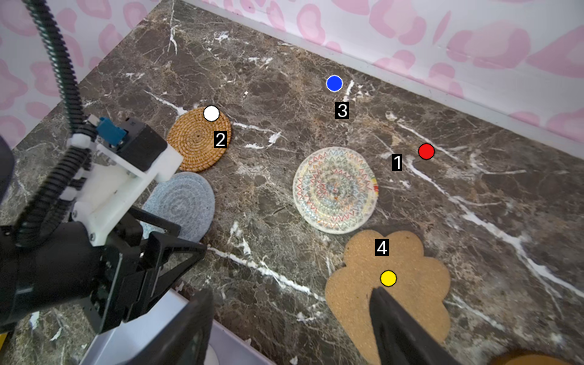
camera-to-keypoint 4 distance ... 21.7 cm.
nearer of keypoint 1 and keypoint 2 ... Keypoint 1.
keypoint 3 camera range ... 31.6 cm.
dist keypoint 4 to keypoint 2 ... 32.3 cm.
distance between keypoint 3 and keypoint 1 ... 15.9 cm.
